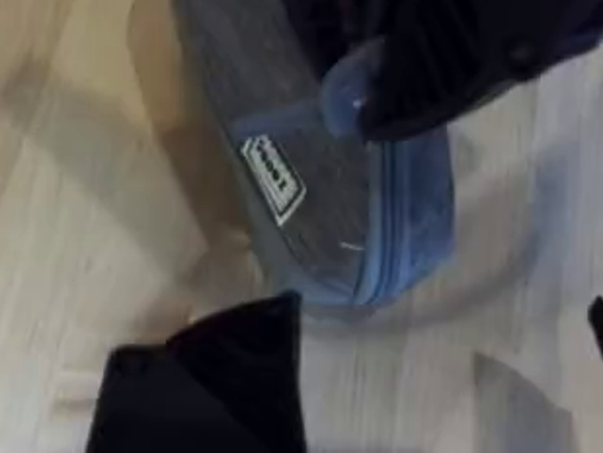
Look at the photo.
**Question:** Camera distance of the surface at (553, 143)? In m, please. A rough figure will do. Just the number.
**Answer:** 0.35

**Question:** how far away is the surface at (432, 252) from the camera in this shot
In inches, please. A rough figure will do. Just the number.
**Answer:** 10

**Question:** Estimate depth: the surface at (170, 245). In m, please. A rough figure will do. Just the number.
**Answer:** 0.31

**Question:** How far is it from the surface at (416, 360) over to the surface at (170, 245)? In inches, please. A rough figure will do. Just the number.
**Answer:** 5

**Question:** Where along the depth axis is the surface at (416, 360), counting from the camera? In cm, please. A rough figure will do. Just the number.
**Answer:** 30

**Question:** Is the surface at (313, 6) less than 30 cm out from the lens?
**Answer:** yes

